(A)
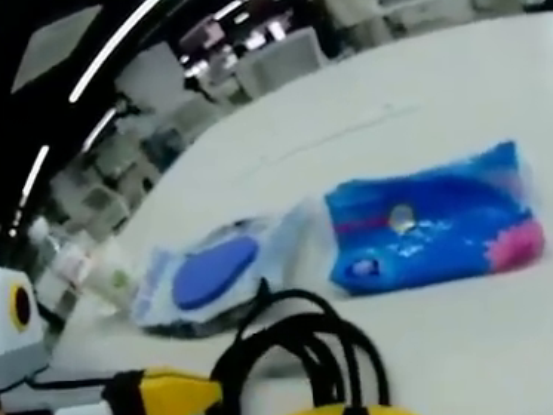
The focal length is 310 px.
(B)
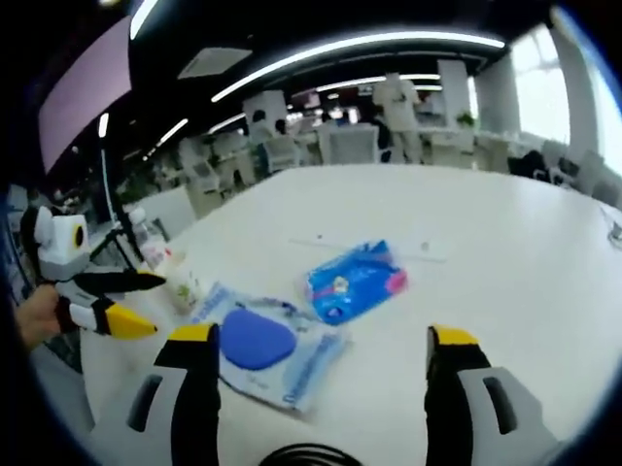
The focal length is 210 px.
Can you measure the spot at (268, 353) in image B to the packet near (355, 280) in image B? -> The estimated distance from the packet near (355, 280) in image B to the spot at (268, 353) in image B is 14.6 centimetres.
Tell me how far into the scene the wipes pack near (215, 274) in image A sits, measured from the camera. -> The wipes pack near (215, 274) in image A has a depth from the camera of 27.1 centimetres.
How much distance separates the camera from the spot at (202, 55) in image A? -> The image puts the spot at (202, 55) in image A at a depth of 326.4 centimetres.
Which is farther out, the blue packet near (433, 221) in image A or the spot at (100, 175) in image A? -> For the blue packet near (433, 221) in image A versus the spot at (100, 175) in image A, the deeper object is the spot at (100, 175) in image A.
